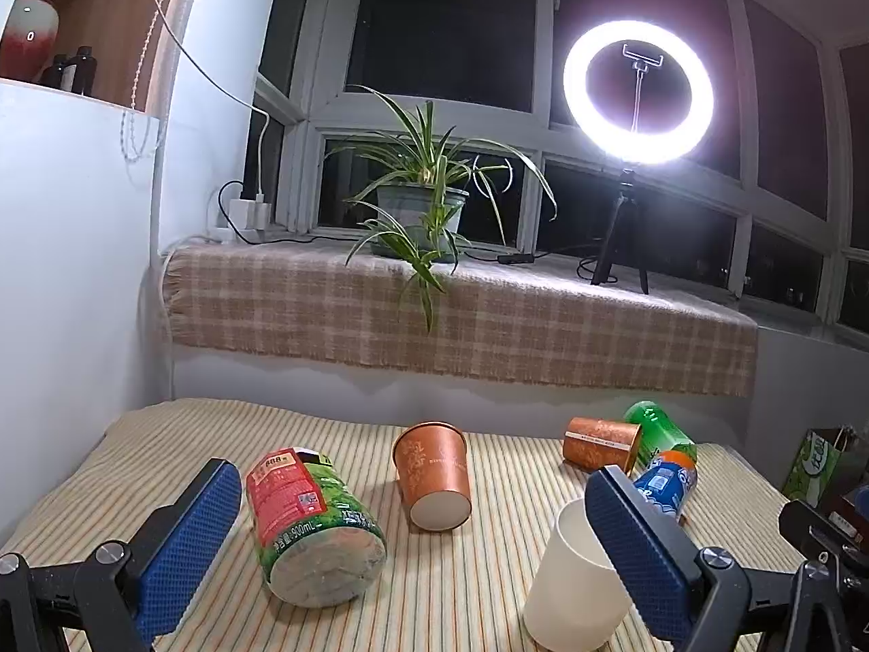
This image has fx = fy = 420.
Q: Which way does the green bottle @ (x=663, y=434) travel if it's shoved outward, away from the photo's middle, right or left?
A: right
Q: If I drag the green bottle @ (x=663, y=434) straight toward the orange cup @ (x=428, y=452), which way does it move in the image, left or right?
A: left
Q: First claim: the white cup @ (x=576, y=606) is closer to the camera than the orange cup @ (x=428, y=452). Second claim: the orange cup @ (x=428, y=452) is closer to the camera than the white cup @ (x=576, y=606). Which should be accepted, the second claim or the first claim?
A: the first claim
Q: Should I tell a person facing the camera to turn to their left from the orange cup @ (x=428, y=452) to find the white cup @ (x=576, y=606)?
A: yes
Q: Which side, right or left, should the arm veer to deliberately nudge the white cup @ (x=576, y=606)?
A: right
